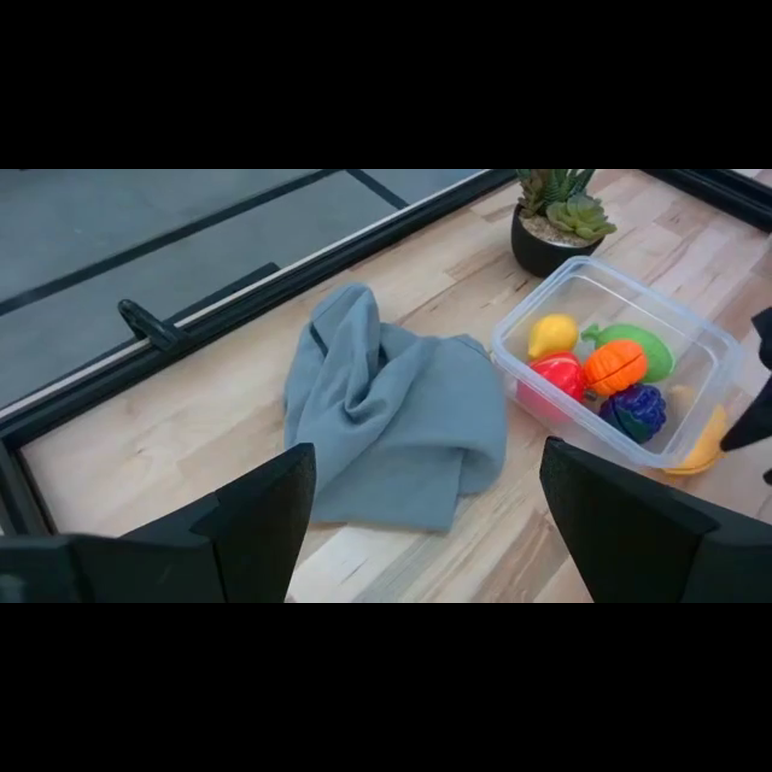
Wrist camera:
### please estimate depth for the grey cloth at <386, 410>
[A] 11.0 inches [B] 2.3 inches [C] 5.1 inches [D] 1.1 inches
[A] 11.0 inches

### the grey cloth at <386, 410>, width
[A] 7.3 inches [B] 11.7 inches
[A] 7.3 inches

